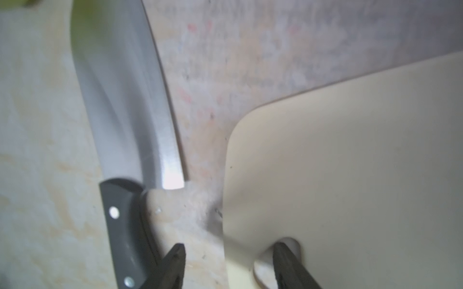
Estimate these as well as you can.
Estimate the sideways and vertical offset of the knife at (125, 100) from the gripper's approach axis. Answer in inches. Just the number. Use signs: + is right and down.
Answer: (-2.8, -2.6)
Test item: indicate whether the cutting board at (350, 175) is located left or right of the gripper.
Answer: right
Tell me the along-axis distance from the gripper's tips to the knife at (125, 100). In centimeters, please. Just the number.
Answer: 4.9
